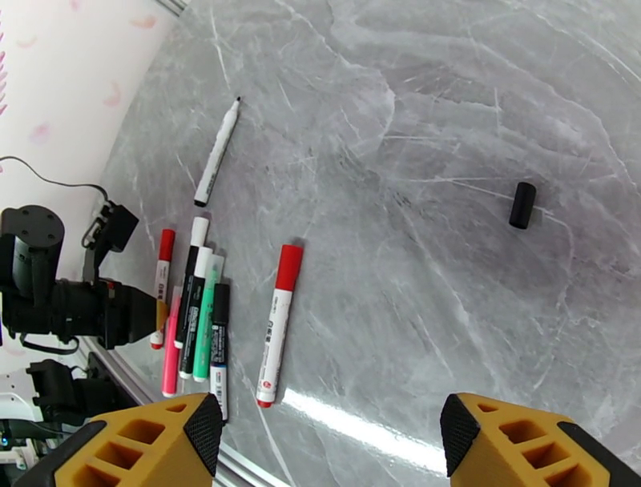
Where would the loose black cap at (522, 205) land, bottom or top, once the image is given a quarter-turn counterclockwise?
Answer: top
If the goal is to get the loose black cap at (522, 205) farther from the photo's vertical midline, should I tap its right or left side?
Answer: left
